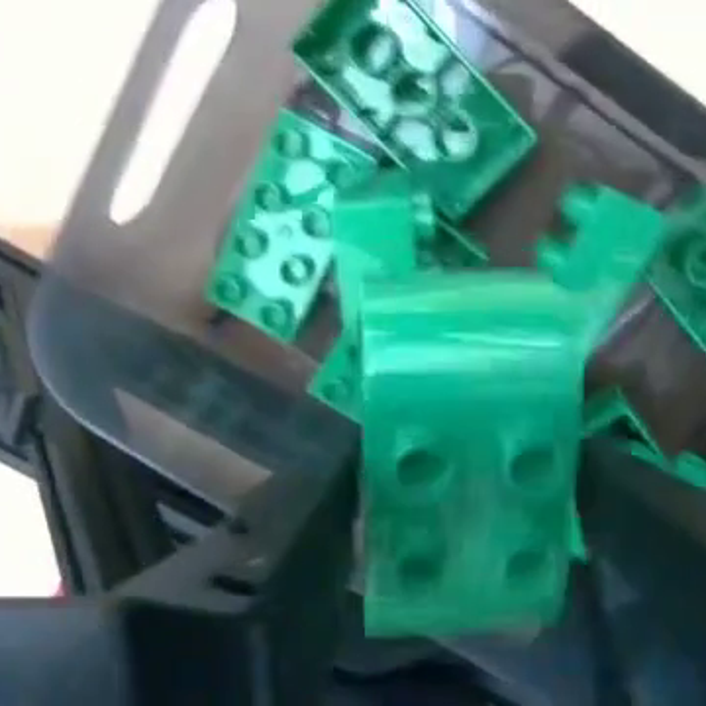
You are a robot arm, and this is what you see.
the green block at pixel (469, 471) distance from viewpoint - 9 centimetres
